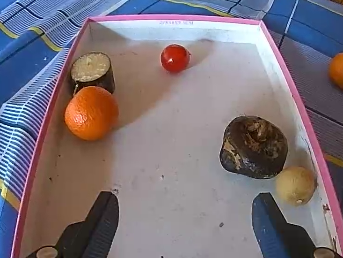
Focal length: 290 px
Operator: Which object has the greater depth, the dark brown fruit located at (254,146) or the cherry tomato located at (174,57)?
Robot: The cherry tomato, by depth.
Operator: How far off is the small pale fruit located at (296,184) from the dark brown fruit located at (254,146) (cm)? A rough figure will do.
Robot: About 4 cm, straight-line.
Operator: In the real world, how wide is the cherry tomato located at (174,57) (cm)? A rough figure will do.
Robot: Probably around 3 cm.
